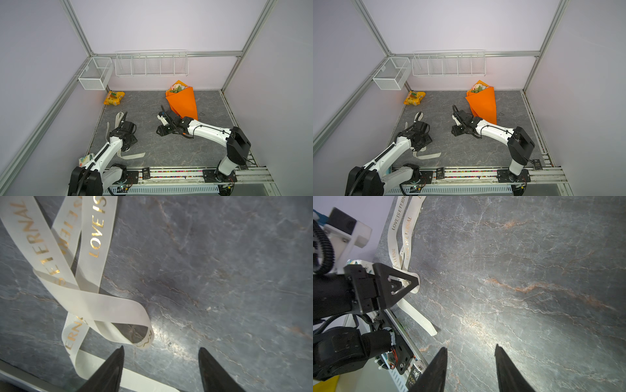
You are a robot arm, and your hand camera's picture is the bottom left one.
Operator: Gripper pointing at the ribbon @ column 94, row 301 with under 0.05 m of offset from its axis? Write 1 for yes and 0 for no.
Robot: 0
